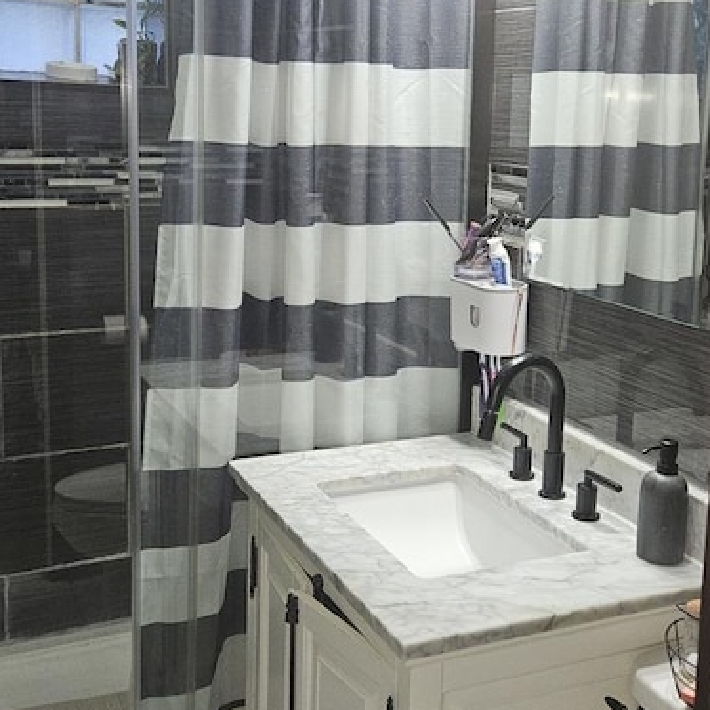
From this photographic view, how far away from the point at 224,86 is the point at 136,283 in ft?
1.40

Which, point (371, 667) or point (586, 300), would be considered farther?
point (586, 300)

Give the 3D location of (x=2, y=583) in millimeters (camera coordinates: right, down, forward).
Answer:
(-932, 601, 2943)

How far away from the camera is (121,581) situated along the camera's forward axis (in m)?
2.88

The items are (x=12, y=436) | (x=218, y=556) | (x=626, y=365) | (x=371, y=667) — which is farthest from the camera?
(x=12, y=436)

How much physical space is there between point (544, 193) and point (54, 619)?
1.76m

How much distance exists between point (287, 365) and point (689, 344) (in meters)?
0.83

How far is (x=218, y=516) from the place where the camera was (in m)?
2.26

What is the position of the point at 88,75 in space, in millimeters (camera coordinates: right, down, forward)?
(-677, -712, 2725)

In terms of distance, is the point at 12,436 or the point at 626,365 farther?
the point at 12,436

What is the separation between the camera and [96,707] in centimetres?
267

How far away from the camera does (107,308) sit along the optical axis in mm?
2868

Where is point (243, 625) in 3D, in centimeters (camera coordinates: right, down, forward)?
(-23, 57, 233)

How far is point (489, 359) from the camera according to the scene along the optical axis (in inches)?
87.1

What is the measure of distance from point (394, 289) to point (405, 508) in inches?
18.5

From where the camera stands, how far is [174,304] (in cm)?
213

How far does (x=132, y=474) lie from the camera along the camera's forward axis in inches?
86.5

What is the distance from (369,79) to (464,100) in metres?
0.22

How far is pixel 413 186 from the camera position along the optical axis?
2226 mm

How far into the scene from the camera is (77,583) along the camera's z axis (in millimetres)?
2966

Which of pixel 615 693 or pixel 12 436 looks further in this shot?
pixel 12 436

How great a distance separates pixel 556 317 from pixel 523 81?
1.56ft

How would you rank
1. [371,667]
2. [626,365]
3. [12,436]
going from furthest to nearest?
[12,436]
[626,365]
[371,667]
